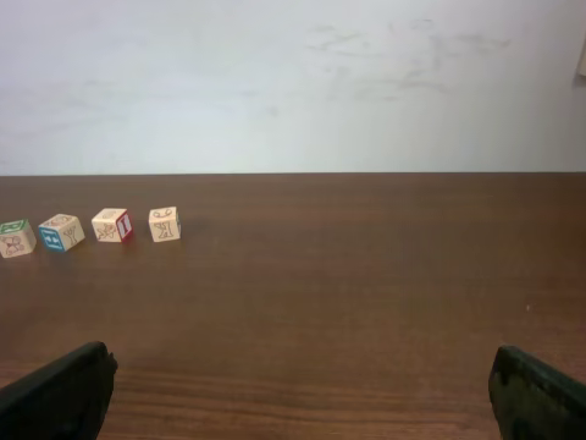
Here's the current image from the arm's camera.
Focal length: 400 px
- left or right for the plain pale cube seen at (162, 218)
- Left.
- Along the approach direction, how far is the plain pale cube seen at (162, 218) past the fingertips? [mm] Roughly is fine.
- 342 mm.
